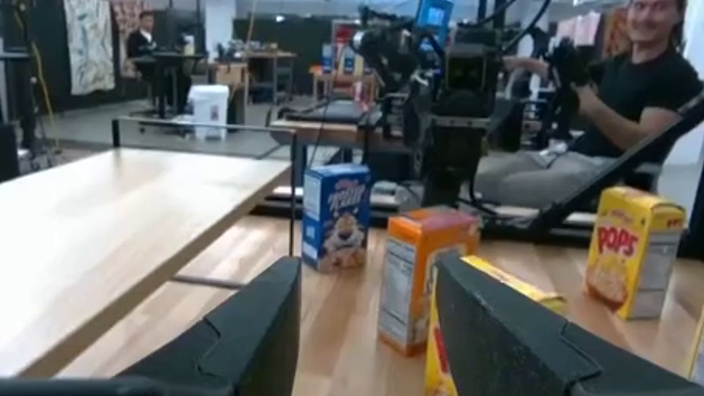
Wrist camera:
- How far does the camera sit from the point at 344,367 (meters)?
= 0.429
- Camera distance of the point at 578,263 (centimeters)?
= 68.2
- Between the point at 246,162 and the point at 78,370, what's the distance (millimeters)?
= 236
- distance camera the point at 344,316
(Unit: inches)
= 20.2
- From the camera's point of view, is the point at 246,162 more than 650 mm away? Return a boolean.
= false
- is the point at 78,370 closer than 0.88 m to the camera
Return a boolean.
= true
